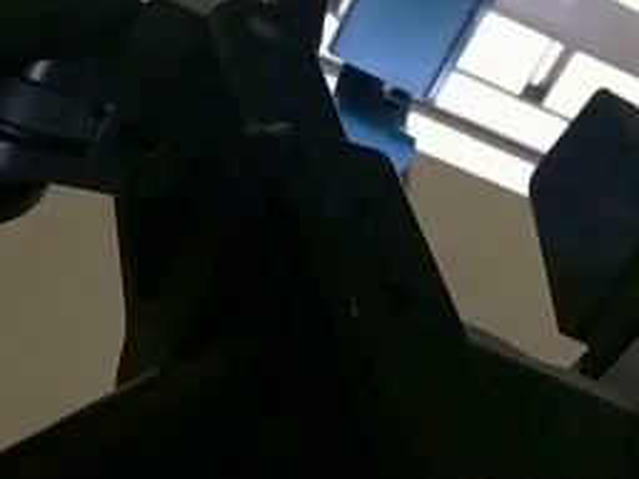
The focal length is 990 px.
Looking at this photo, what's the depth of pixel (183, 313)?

100 mm.

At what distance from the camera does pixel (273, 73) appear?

106 mm.

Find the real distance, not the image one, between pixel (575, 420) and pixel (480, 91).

266 mm.

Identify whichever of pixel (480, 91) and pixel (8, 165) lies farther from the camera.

Pixel (480, 91).

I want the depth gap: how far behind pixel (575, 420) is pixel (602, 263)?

42 mm.

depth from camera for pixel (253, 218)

92 mm.

